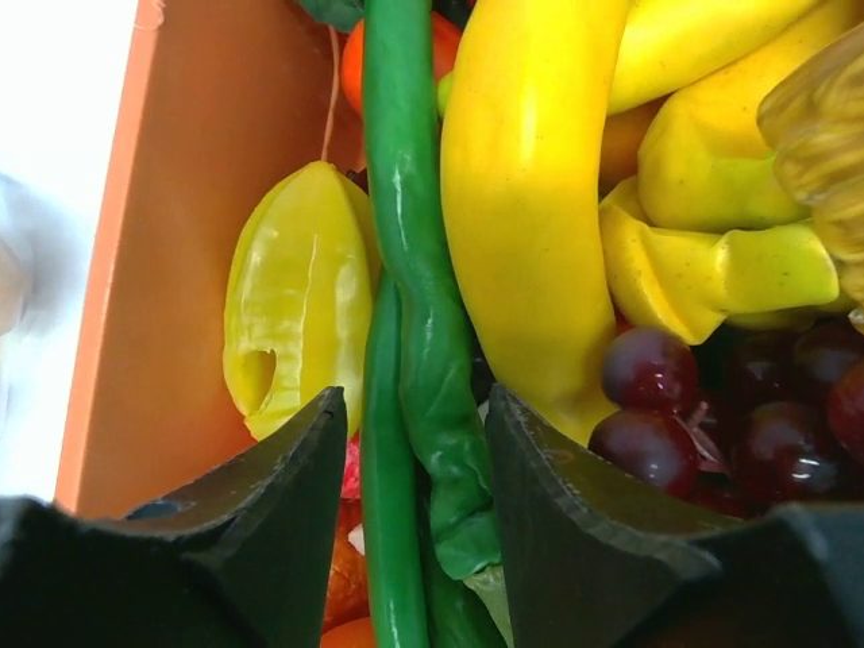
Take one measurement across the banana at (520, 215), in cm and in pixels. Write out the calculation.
Actual size ≈ 3.4 cm
Opposite edges: (443, 212), (599, 219)
Apparent size = sqrt((599 - 443)^2 + (219 - 212)^2) = 156 px
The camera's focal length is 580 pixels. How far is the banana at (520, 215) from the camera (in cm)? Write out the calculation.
Distance = focal length * actual size / apparent size = 580 * 3.4 / 156 = 12.6 cm
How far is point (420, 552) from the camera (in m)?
0.155
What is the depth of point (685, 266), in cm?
11.9
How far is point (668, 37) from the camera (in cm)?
13.8
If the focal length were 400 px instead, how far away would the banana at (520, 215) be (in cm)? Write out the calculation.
Distance = focal length * actual size / apparent size = 400 * 3.4 / 156 = 8.7 cm
